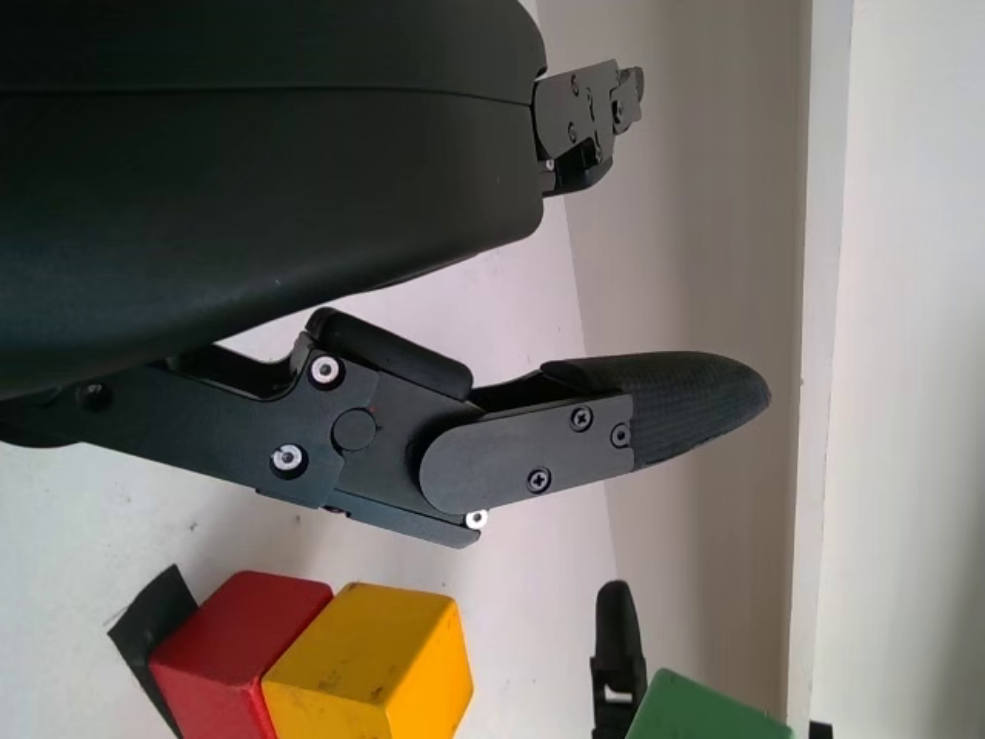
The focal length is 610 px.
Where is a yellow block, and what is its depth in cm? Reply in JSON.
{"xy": [377, 668], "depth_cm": 16.5}
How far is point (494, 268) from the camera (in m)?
0.42
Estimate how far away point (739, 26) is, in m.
0.44
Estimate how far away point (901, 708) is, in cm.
67.7
